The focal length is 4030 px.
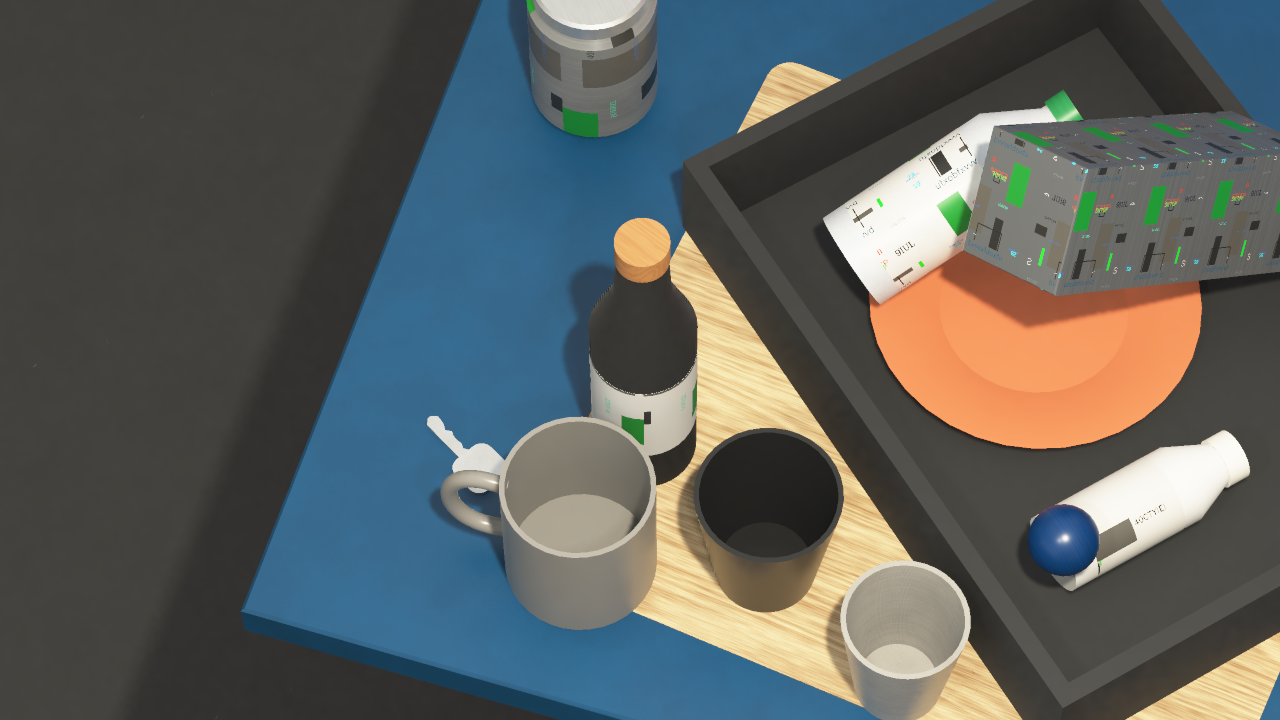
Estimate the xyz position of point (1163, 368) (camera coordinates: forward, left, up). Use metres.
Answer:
(2.338, -0.304, -0.005)

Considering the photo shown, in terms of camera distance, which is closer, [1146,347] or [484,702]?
[1146,347]

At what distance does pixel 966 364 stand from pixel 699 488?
0.216m

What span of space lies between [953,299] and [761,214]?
0.127 metres

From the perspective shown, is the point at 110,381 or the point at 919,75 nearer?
the point at 919,75

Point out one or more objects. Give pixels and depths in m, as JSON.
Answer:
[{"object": "bottle", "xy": [646, 351], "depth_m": 2.189}, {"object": "cup", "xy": [903, 637], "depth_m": 2.264}]

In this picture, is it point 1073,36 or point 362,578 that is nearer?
point 362,578

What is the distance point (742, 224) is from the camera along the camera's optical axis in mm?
2317

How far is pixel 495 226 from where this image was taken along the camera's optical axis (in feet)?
7.891

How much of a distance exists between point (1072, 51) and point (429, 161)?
0.397 m

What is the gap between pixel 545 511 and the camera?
2311mm

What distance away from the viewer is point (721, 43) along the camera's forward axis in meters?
2.465

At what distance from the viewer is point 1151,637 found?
2193 mm

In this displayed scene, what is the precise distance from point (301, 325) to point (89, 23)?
0.368m

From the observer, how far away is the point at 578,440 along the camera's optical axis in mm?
2256

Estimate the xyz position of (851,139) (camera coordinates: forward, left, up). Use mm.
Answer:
(2407, -126, 132)

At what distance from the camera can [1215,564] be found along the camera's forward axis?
2.293m

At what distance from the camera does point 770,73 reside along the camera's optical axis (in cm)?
245.4
